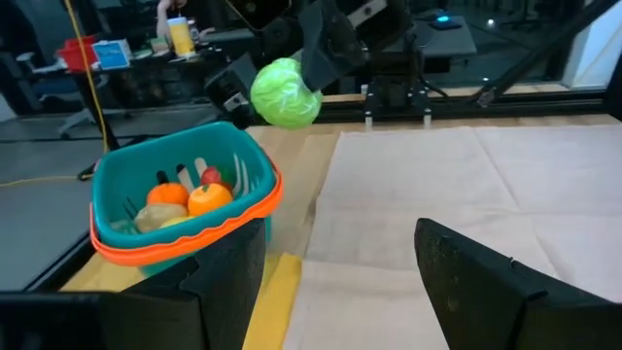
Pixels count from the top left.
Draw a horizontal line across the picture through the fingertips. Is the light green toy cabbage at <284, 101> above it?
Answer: yes
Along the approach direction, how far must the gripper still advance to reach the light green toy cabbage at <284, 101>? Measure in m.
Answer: 0.108 meters
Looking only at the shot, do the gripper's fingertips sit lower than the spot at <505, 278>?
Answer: no
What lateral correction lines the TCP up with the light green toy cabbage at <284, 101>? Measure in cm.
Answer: 2.9 centimeters to the left
